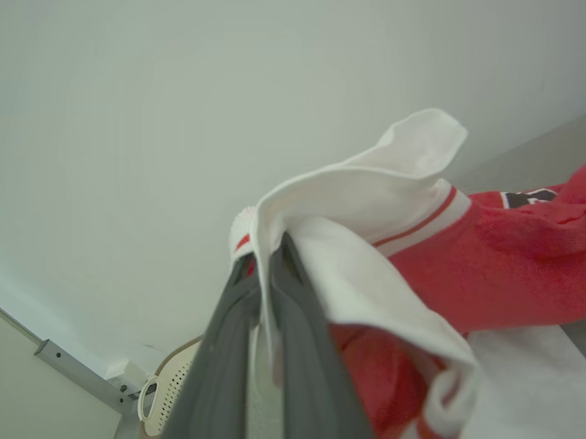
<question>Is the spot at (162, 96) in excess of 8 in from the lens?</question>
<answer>yes</answer>
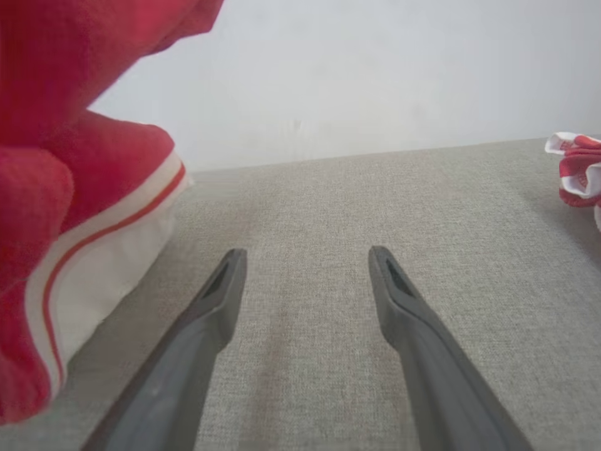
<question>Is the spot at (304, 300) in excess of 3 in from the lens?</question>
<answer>yes</answer>
